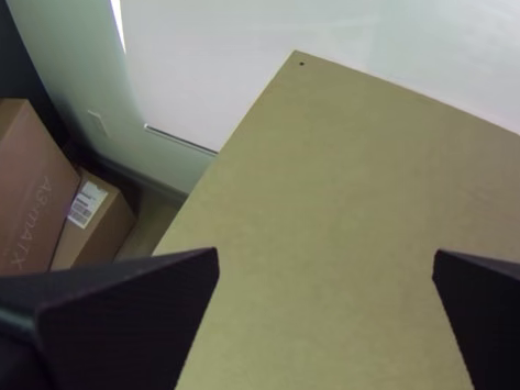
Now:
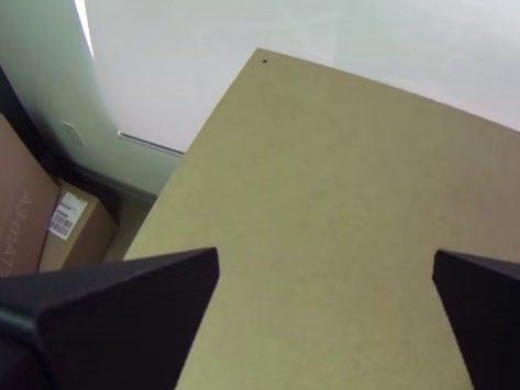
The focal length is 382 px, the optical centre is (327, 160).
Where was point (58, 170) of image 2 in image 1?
[80, 159]
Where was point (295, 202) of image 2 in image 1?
[328, 206]
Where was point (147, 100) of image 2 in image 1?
[177, 95]
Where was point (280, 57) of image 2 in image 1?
[317, 60]
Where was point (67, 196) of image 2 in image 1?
[88, 185]
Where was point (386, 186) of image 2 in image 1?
[417, 194]
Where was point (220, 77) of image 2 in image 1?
[253, 77]
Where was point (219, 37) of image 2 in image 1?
[255, 37]
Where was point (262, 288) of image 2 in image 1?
[291, 289]
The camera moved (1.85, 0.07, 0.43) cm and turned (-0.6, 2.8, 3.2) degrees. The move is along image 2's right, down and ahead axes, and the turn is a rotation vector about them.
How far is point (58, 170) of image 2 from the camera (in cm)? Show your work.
In image 1: (80, 159)
Lens distortion: too large to triangulate
Depth ≈ 126.6 cm
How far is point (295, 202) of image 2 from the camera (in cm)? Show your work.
In image 1: (328, 206)
Lens distortion: small
Corrected for the turn = (328, 206) rotated by (0.6, -2.8, -3.2) degrees = (312, 202)
Parallax in x = 312 - 295 = 17 px
Pixels from centre = 312 - 327 = -15 px
Depth = (focal length * move right - pixels from centre * move ahead) / parallax = (382 * 1.85 - (-15) * 0.43) / 17 = (706.7 - (-6.45)) / 17 = 713.15 / 17 = 41.9 cm
